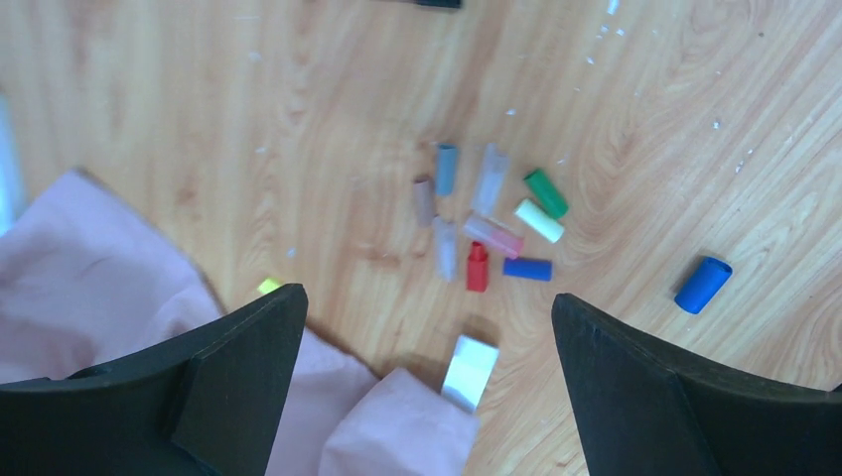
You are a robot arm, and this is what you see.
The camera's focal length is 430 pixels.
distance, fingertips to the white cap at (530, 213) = 12.7 cm
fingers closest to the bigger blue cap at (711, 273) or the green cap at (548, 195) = The green cap
